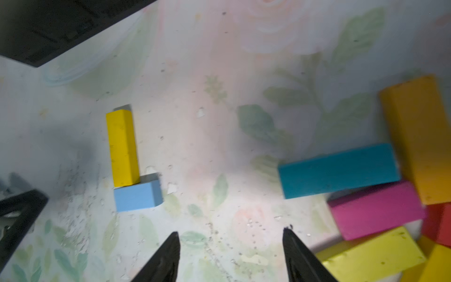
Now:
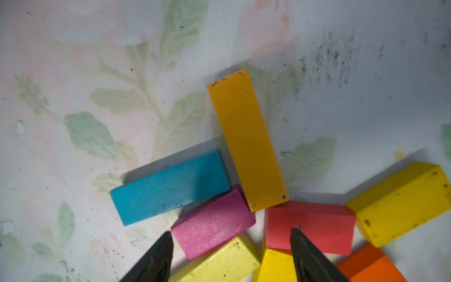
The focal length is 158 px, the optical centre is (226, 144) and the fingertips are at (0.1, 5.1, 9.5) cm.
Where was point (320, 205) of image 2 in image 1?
out of view
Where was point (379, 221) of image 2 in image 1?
out of view
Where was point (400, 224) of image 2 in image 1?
out of view
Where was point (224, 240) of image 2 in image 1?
[387, 227]
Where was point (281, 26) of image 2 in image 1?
out of view
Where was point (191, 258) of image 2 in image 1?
[347, 239]
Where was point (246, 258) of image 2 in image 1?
[411, 249]
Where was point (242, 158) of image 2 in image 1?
[420, 152]
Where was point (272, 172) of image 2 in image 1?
out of view
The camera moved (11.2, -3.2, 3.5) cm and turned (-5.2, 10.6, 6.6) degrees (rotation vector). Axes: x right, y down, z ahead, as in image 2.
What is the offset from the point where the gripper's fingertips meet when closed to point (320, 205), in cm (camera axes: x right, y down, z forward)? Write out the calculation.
In image 1: out of view, so can't triangulate
Estimated depth ≈ 12.2 cm
Right of the camera ≈ 7.2 cm
Down from the camera ≈ 4.4 cm
Offset = (right, down, depth) - fingertips = (7.2, 4.4, 12.2) - (0.1, 5.1, 9.5) = (7.1, -0.7, 2.7) cm
Between the fingers? no
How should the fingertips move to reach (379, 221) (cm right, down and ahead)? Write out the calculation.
In image 1: out of view, so can't triangulate
Estimated depth ≈ 11.1 cm
Right of the camera ≈ 10.8 cm
Down from the camera ≈ 5.1 cm
Offset = (right, down, depth) - fingertips = (10.8, 5.1, 11.1) - (0.1, 5.1, 9.5) = (10.7, 0.0, 1.6) cm
Between the fingers? no
